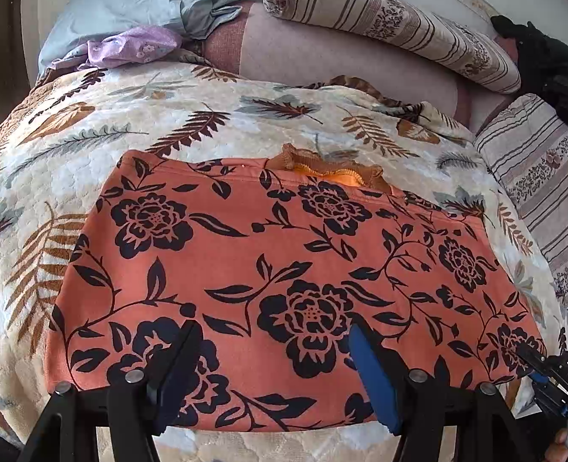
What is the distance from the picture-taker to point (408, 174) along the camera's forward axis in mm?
395

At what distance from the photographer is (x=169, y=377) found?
0.244 feet

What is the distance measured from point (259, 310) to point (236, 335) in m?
0.02

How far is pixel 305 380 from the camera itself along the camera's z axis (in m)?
0.14

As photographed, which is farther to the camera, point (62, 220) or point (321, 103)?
point (321, 103)

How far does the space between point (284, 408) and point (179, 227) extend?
15.6 centimetres

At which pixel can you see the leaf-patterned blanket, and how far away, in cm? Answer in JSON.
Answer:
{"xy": [62, 168], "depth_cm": 24.8}

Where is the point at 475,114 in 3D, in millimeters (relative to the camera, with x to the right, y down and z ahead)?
(638, -405, 632)

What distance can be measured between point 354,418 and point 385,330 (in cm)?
7.0

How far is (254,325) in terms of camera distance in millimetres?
163

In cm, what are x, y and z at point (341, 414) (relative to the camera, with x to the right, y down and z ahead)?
(3.8, 11.6, 13.4)

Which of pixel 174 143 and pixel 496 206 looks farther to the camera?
pixel 496 206

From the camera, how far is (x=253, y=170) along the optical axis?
0.906ft

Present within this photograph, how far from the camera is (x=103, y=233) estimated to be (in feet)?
0.57

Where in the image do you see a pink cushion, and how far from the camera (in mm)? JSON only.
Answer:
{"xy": [339, 62], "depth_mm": 535}

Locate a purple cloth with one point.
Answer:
[131,44]

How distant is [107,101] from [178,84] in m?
0.15

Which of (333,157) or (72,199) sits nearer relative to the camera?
(72,199)

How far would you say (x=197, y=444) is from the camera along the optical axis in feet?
0.40

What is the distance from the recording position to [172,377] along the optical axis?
76mm
